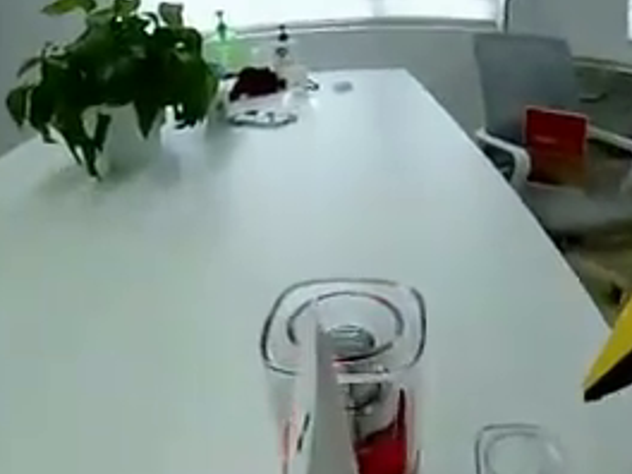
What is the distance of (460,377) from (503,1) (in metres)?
2.200

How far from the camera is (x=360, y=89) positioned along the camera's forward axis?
1.395 meters

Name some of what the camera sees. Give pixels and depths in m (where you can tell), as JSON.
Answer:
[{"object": "white table", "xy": [25, 365], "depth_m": 0.376}, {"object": "red-banded bottle", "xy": [360, 384]}, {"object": "potted plant", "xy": [113, 82], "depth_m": 0.720}]

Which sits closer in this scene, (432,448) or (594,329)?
(432,448)

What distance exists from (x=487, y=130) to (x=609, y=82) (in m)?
0.843

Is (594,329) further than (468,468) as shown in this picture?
Yes

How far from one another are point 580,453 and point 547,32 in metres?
2.352

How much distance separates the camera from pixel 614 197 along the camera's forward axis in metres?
1.533

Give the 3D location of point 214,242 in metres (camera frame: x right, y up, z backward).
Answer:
(-0.112, -0.005, -0.551)

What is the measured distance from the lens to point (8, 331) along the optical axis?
423mm

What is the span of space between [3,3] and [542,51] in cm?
247.1

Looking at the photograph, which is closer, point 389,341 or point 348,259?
point 389,341

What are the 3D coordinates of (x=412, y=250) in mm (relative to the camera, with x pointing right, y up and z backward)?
(97, -12, -504)

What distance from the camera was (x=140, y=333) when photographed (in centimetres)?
40.6

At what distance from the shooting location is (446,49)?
2205mm

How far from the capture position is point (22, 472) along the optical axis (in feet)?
0.884

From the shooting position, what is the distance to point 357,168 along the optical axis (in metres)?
0.746

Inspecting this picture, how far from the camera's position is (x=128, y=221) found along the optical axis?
641mm
